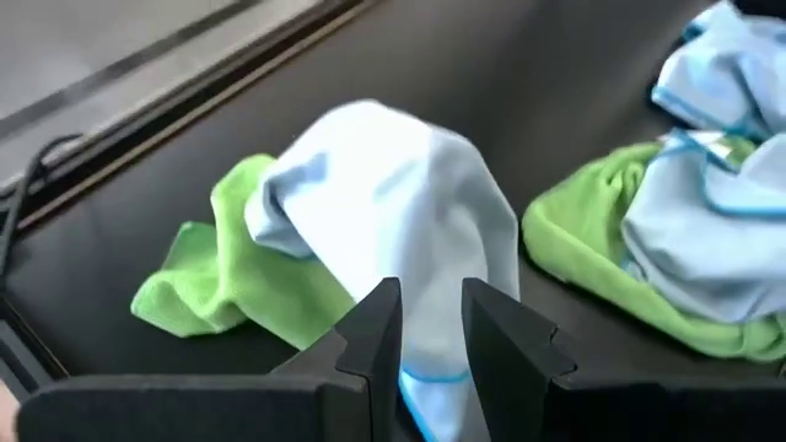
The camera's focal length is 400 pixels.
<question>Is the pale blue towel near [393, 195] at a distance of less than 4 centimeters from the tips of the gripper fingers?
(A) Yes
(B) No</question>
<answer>B</answer>
